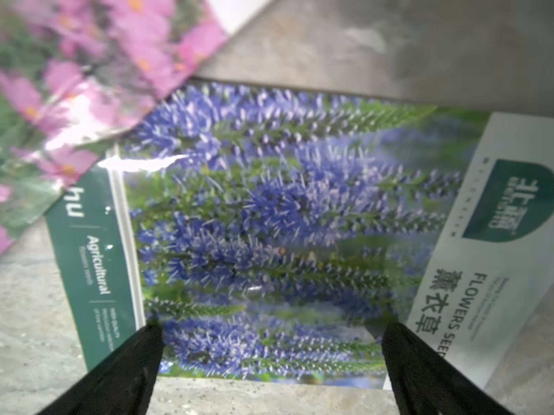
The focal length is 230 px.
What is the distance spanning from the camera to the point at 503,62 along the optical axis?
67 millimetres

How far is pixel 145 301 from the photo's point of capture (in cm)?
8.9

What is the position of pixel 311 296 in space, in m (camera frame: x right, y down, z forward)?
(0.013, 0.032, 0.092)

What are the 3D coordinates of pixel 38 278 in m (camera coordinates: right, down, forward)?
(-0.088, 0.024, 0.082)

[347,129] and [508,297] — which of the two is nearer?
[347,129]

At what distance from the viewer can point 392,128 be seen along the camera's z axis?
0.070m

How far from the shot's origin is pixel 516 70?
0.222 ft

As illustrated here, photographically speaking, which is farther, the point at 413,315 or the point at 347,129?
the point at 413,315

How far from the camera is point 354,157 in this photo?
7.2cm

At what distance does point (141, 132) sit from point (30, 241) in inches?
2.17

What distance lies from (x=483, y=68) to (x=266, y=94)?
0.061 meters

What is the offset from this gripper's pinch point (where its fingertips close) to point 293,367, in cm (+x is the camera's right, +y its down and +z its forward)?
(1.1, 1.9, 1.3)

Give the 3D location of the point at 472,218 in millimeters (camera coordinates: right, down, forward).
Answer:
(66, 3, 83)

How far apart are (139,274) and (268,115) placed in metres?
0.070

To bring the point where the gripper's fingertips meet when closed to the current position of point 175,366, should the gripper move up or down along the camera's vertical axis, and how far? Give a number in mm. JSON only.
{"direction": "down", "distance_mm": 18}

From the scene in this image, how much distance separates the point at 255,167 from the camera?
0.233 ft

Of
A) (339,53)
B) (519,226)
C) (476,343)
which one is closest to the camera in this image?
(339,53)

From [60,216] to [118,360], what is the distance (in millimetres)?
48

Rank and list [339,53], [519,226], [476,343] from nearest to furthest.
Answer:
1. [339,53]
2. [519,226]
3. [476,343]

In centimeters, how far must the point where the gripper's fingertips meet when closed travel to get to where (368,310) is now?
4.2

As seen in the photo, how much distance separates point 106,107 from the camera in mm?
60

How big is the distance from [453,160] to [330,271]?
5.2 centimetres

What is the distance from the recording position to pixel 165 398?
0.113 meters

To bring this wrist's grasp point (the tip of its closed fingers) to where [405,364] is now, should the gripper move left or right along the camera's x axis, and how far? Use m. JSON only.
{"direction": "right", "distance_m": 0.050}

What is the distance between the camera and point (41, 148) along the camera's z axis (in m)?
0.063

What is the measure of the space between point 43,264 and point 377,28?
12.7 centimetres
